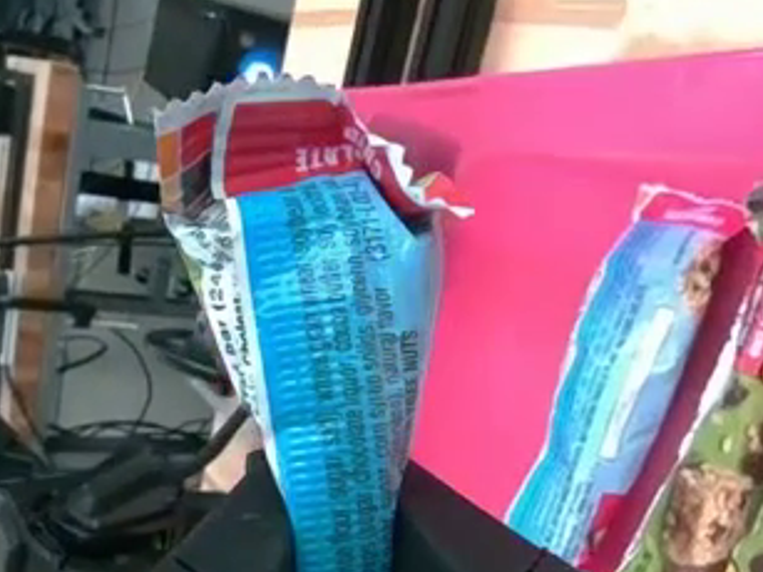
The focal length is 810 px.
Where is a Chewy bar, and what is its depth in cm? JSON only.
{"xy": [649, 294], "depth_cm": 22.1}
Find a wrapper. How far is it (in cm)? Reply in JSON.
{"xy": [301, 222], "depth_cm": 8.0}
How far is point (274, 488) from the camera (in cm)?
9.1
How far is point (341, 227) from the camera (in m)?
0.081
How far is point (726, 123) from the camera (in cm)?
18.8
